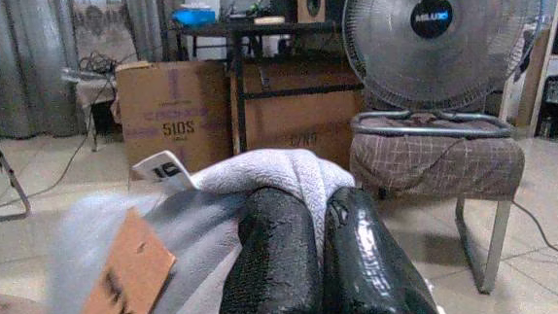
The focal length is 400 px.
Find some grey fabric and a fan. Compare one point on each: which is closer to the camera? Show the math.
Grey fabric: at (277, 171), depth ≈ 8.8 cm
Fan: at (442, 18), depth ≈ 91.1 cm
Compare the depths: 8.8 < 91.1
Closer: grey fabric
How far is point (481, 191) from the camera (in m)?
0.909
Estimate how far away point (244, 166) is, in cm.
9.7
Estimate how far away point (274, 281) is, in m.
0.061
